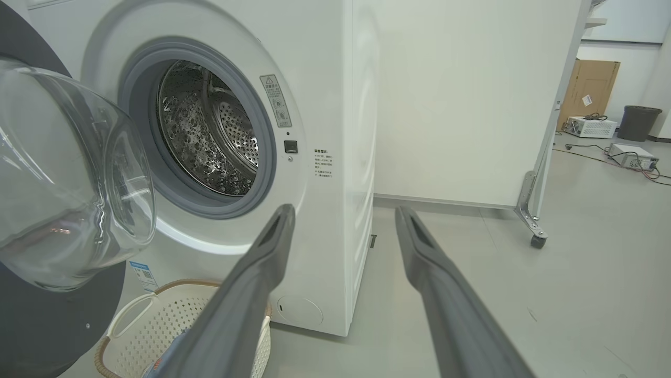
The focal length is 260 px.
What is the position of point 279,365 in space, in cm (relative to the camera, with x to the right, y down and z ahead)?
(-12.0, 34.3, 55.1)

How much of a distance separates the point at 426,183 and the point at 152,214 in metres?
0.908

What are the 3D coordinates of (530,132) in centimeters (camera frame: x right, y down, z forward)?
(66.4, -25.3, 85.9)

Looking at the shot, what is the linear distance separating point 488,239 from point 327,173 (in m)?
0.796

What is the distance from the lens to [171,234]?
558 mm

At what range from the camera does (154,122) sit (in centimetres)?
53.4

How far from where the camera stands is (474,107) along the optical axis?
86.4 cm

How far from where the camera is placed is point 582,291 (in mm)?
696

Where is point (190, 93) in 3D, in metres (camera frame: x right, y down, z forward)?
(-0.401, -0.314, 0.708)

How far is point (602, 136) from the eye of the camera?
2.070 m

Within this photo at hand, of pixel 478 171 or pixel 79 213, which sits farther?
pixel 478 171

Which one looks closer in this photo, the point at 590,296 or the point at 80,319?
the point at 80,319

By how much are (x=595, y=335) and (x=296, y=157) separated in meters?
0.799

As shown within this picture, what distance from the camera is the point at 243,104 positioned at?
39.4 cm

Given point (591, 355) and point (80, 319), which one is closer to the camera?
point (80, 319)

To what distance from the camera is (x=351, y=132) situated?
1.301ft

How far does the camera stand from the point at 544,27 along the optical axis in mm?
723

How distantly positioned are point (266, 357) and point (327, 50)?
21.57 inches

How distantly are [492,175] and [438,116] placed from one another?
12.04 inches

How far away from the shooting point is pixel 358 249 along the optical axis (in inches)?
25.12

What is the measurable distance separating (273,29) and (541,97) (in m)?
0.893

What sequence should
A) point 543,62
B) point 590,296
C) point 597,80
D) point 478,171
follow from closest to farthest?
point 590,296 < point 543,62 < point 478,171 < point 597,80

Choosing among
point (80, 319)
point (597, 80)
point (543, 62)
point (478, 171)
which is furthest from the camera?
point (597, 80)
